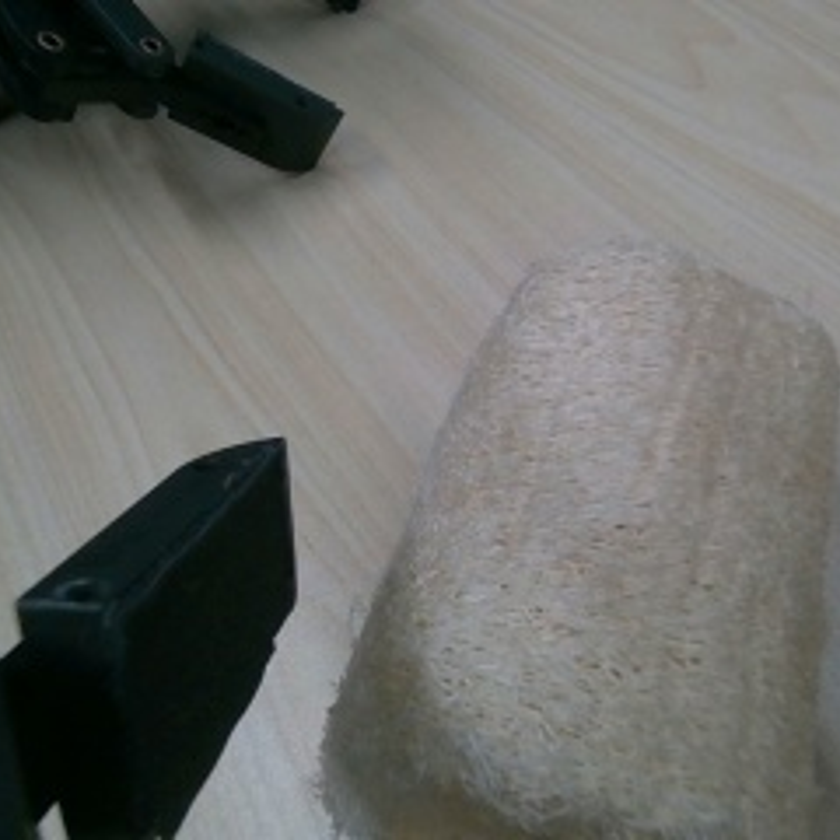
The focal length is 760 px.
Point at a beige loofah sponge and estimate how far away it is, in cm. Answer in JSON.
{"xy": [631, 526], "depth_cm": 9.0}
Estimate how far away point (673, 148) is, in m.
0.205
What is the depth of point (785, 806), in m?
0.081
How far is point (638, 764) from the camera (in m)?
0.077
